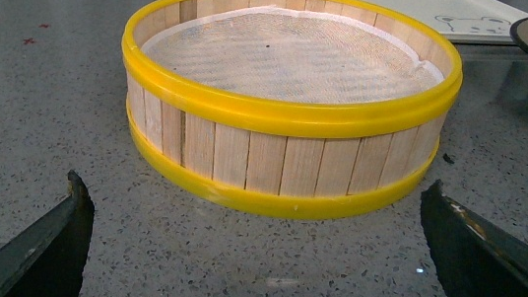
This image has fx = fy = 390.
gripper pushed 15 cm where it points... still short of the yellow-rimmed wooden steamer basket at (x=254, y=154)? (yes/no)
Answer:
no
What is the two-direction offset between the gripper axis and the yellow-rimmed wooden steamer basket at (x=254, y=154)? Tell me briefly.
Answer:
Move 0.9 cm to the right and 3.9 cm down.
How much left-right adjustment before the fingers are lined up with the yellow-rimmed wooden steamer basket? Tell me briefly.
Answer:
I'd say 0.9 cm to the right.
